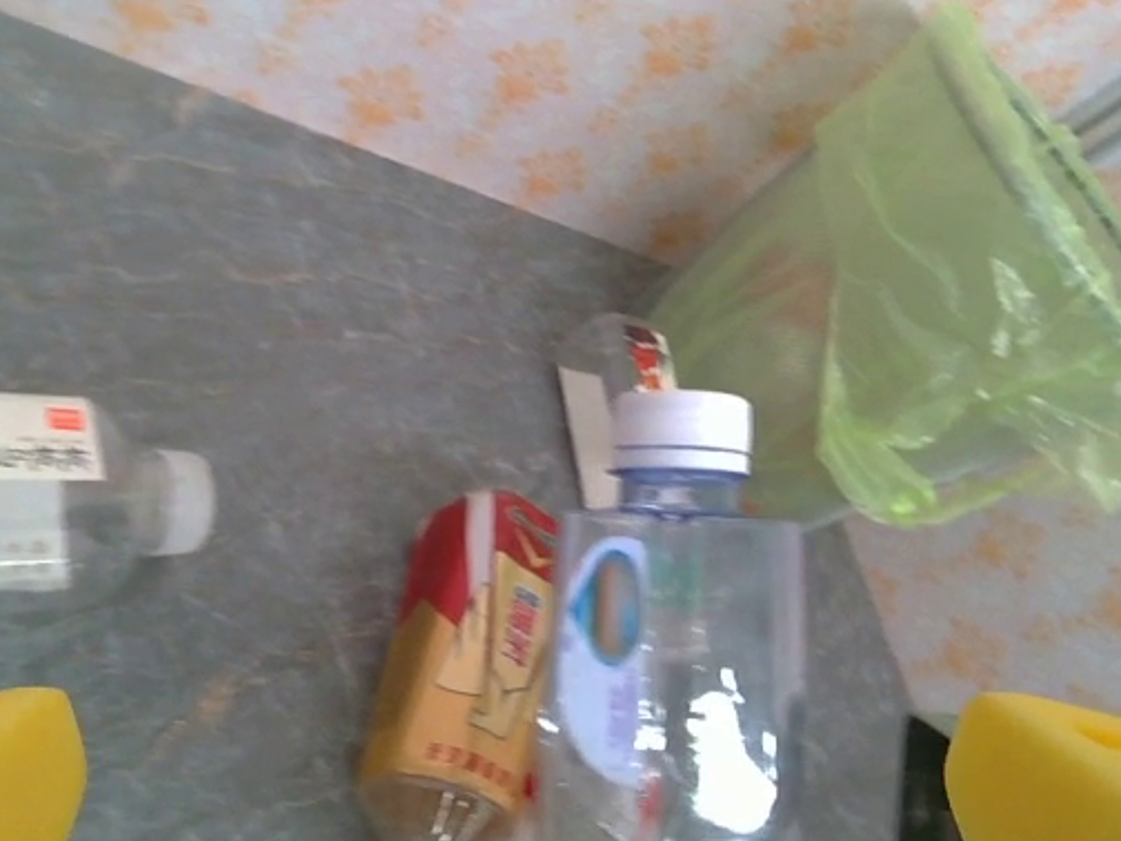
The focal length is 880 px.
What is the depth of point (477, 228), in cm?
60.5
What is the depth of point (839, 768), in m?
0.57
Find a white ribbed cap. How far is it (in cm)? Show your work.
Pixel: (679, 428)
Endpoints: (614, 429), (749, 433)
Size in the image = √((749 − 614)² + (433 − 429)²) = 135 px
Physical size ≈ 3.1 cm
Depth = focal length × physical size ÷ size in the image = 880 × 3.1 ÷ 135 = 20.2 cm
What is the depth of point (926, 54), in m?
0.46
